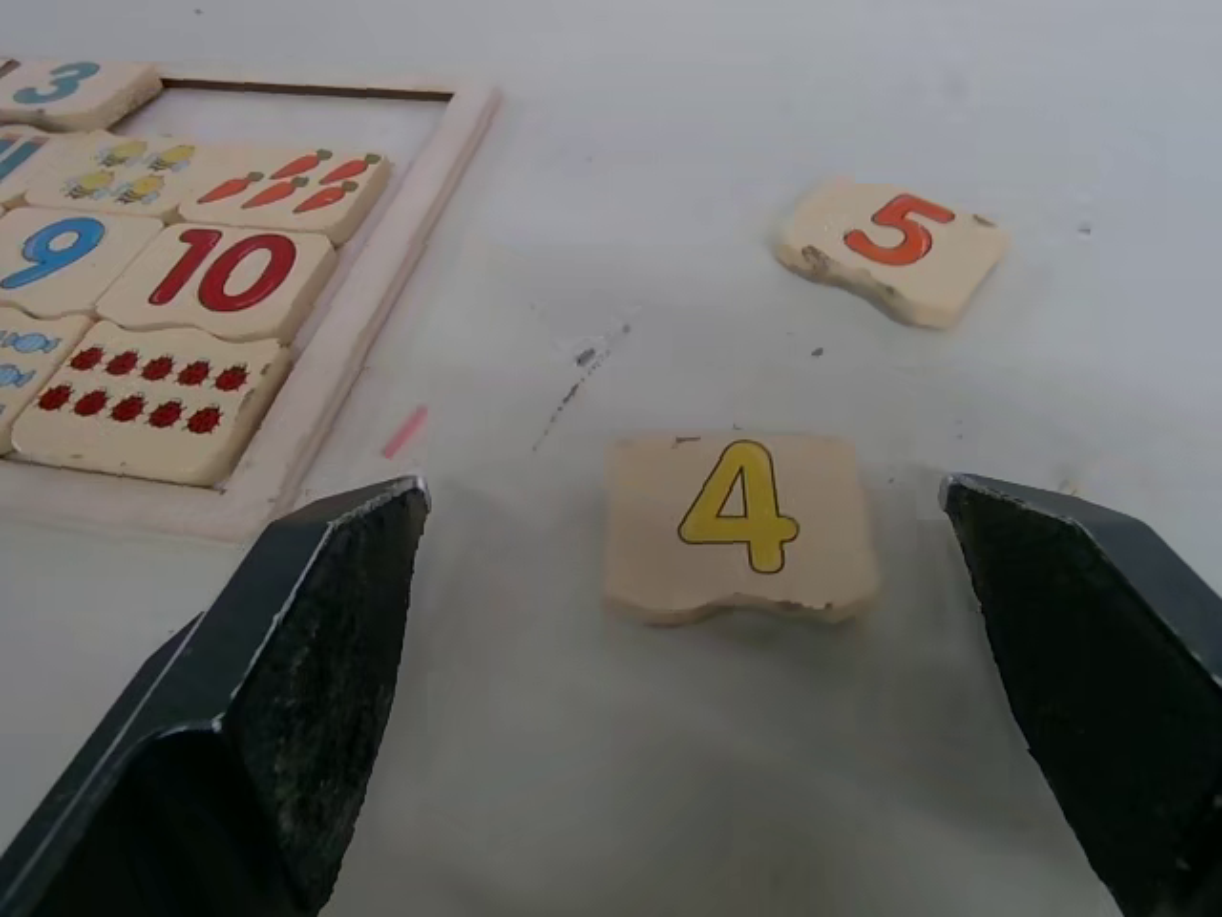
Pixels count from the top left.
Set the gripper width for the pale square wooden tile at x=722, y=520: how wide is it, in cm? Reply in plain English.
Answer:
I'd say 3.5 centimeters.
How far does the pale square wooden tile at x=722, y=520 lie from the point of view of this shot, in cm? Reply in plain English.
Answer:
About 10.1 centimeters from the camera.
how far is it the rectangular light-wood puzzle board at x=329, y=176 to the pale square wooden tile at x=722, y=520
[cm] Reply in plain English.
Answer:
Around 10.9 centimeters.
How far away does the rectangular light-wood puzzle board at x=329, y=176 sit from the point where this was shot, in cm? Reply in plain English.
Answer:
The rectangular light-wood puzzle board at x=329, y=176 sits about 15.0 centimeters away.
